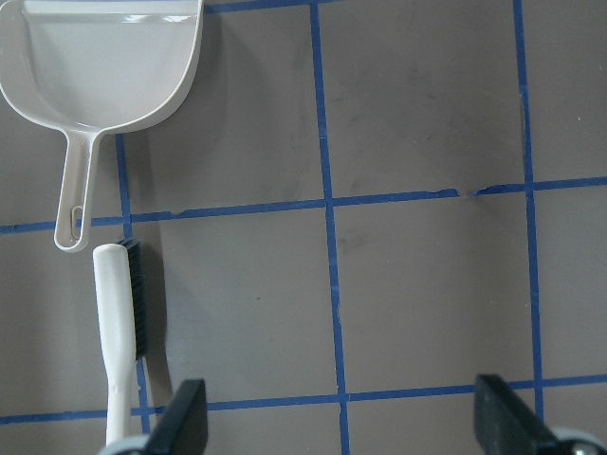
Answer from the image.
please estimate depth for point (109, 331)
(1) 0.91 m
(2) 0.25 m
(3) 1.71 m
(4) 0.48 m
(4)

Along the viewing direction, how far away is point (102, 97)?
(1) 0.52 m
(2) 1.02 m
(1)

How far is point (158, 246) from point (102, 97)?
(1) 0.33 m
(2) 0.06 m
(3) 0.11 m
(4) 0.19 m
(4)

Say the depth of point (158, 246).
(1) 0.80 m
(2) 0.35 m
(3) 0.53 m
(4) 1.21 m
(3)

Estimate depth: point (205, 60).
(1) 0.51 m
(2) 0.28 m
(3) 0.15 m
(1)

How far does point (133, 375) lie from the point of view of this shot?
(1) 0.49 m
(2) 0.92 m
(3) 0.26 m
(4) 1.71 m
(1)

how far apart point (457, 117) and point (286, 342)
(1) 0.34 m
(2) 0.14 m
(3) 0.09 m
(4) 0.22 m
(1)

